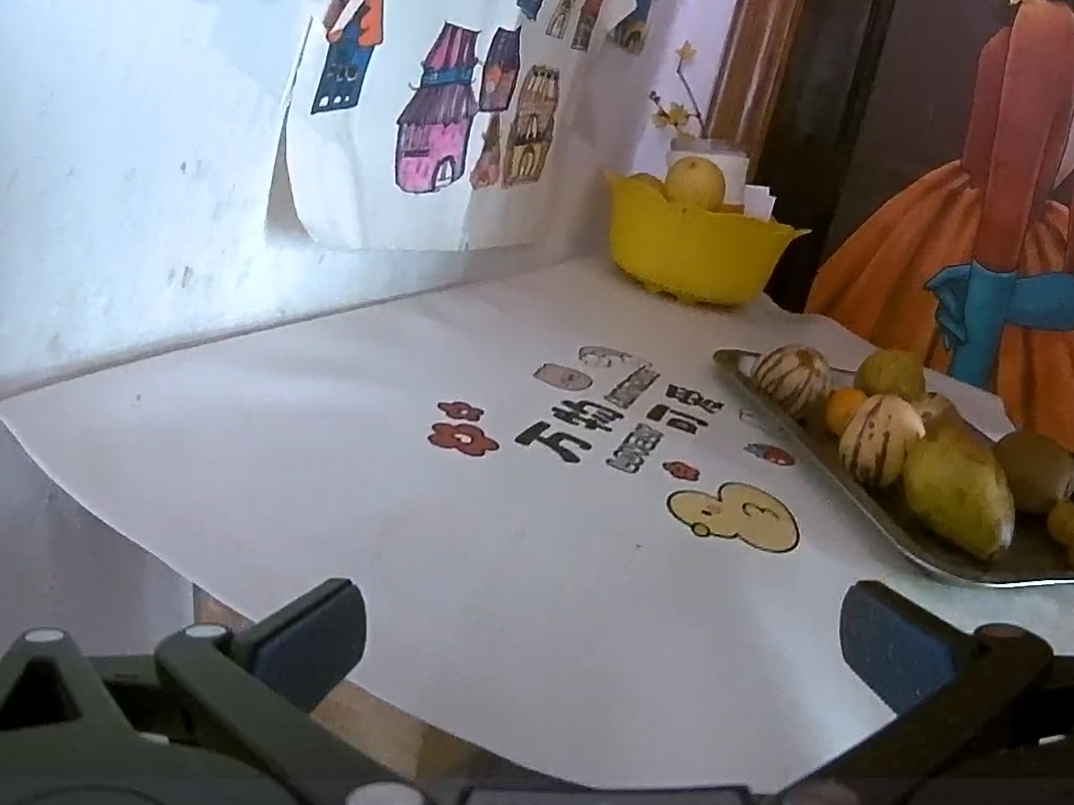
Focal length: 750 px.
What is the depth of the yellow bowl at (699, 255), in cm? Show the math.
Real span ≈ 16.8 cm
Edge pixels: (611, 220), (770, 275)
Apparent span = √((770 - 611)² + (275 - 220)²) = 168 px
Distance = focal length · real span / apparent span = 750 · 16.8 / 168 = 75.0 cm
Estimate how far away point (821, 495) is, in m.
0.38
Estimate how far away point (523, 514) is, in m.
0.28
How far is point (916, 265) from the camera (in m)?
0.99
